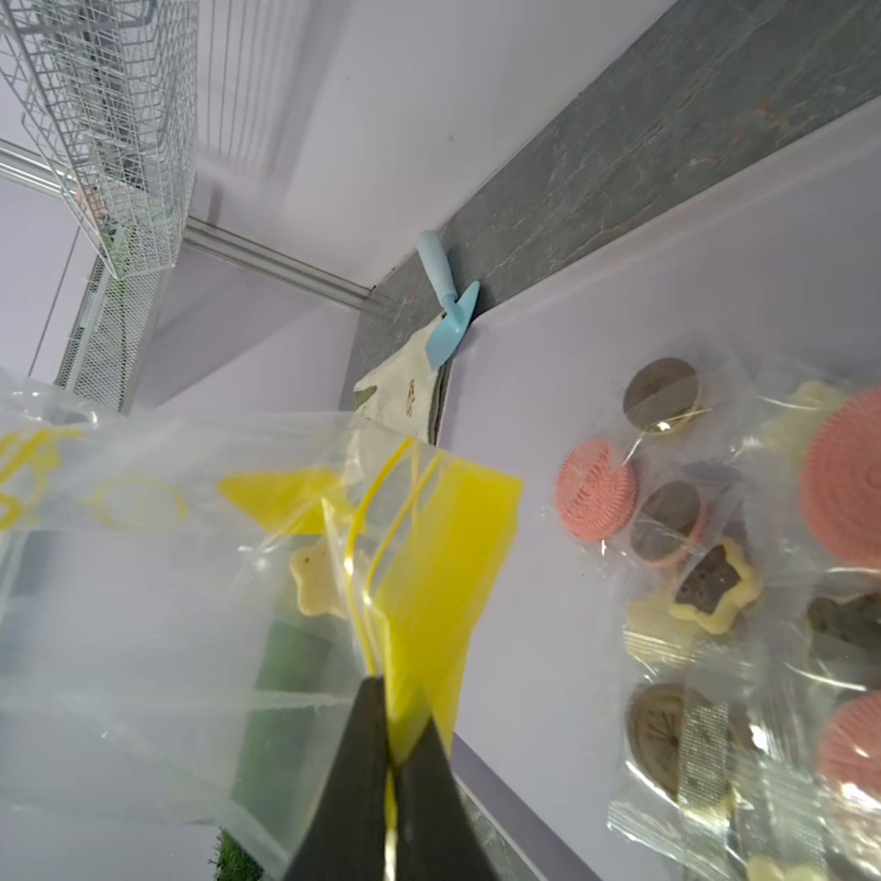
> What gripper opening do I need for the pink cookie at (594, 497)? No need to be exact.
around 4 centimetres
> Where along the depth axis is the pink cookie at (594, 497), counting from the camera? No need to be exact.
around 24 centimetres
